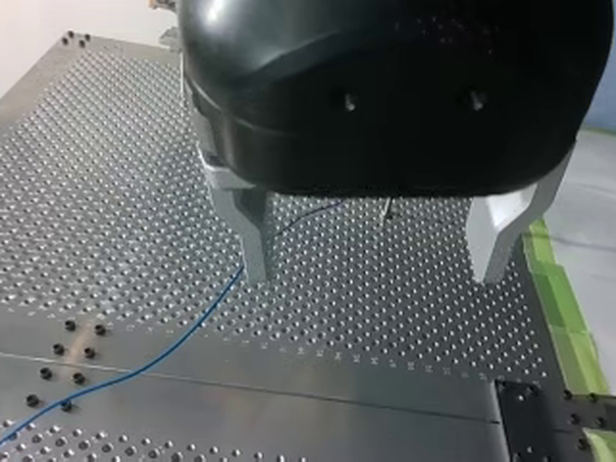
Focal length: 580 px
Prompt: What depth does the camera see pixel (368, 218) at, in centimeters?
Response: 81.0 cm.

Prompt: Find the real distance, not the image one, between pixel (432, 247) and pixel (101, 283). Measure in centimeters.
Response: 41.8 cm.

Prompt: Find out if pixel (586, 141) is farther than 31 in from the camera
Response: Yep.

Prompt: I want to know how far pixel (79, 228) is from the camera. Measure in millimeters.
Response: 717 mm.

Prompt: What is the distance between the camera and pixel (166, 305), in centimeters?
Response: 64.2 cm.

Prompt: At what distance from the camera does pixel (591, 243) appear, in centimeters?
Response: 84.8 cm.

